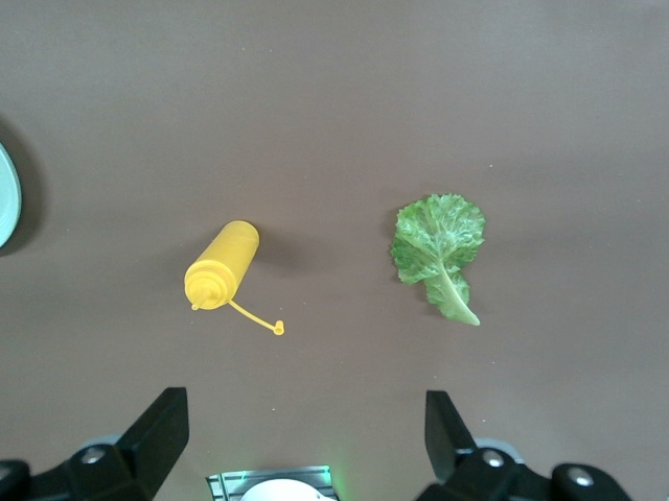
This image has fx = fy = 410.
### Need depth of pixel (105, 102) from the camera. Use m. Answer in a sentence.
It's about 0.438 meters away.

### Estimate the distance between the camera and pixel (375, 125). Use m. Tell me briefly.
Around 0.454 meters.

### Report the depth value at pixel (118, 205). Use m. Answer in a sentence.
It's about 0.480 meters away.

